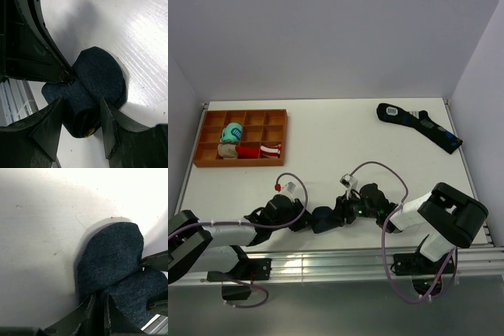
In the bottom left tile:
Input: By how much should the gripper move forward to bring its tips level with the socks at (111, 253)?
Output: Counting only the direction the gripper points, the socks at (111, 253) is ahead of the jaw tips by 2.5 centimetres.
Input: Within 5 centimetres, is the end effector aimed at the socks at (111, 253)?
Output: yes
